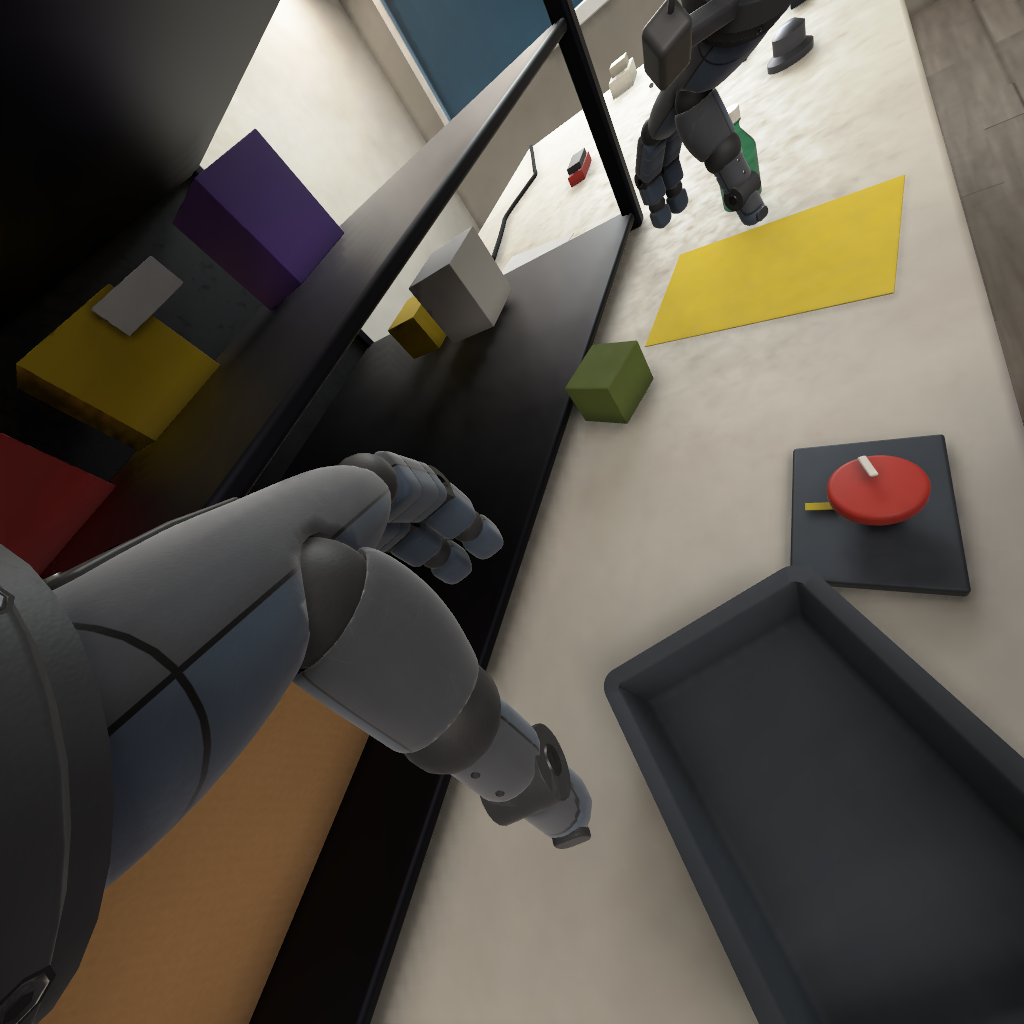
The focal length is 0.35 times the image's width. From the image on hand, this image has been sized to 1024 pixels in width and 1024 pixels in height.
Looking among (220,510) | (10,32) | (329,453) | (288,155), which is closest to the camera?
(220,510)

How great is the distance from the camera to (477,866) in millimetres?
393

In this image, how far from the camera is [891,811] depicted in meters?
0.26

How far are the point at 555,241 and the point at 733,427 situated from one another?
92.3 centimetres

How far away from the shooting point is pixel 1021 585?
0.29m

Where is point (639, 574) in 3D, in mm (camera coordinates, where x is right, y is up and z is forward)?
(146, -72, 457)

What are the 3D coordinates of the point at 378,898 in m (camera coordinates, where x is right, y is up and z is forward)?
(-0.132, -0.381, 0.392)

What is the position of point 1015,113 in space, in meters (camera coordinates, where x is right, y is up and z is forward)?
(1.794, 1.420, 1.417)

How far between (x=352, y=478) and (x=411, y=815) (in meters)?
0.47

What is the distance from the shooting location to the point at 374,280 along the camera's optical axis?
0.37 metres

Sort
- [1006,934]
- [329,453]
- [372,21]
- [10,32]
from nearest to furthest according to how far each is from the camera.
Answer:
[1006,934] → [10,32] → [329,453] → [372,21]

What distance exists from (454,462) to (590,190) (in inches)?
40.26

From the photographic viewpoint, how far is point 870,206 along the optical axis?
1.790ft

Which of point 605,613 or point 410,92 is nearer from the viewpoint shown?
point 605,613

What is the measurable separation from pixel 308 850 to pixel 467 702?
1.800ft

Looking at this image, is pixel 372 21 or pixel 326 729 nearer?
pixel 326 729

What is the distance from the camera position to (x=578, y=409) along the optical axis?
0.63 metres

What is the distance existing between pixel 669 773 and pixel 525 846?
0.17m

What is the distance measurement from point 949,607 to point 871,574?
4.9 centimetres

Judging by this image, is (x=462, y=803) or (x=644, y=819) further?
(x=462, y=803)

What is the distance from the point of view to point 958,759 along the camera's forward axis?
0.24 meters

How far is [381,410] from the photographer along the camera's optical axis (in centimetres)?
109.2

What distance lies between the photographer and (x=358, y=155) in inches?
110.12
